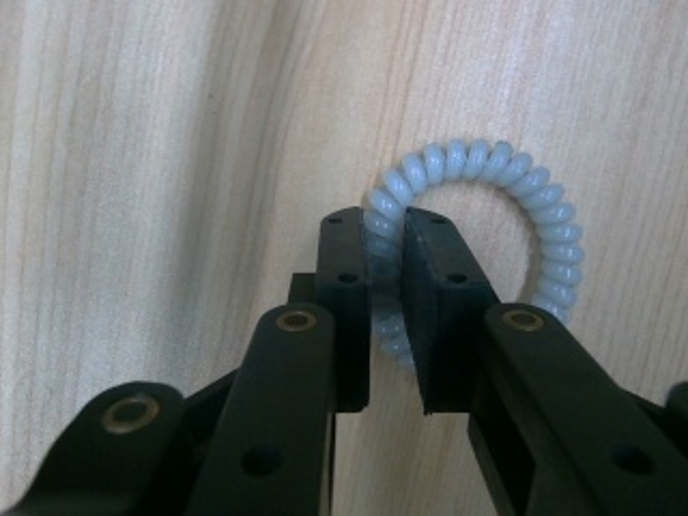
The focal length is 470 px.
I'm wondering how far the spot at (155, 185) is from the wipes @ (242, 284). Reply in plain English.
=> I can't find the wipes in this picture.
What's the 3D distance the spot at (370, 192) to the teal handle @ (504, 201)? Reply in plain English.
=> I can't find the teal handle in this picture.
At which pixel can you see a wooden table, and how far away, in mm?
=> (112, 162), 110 mm
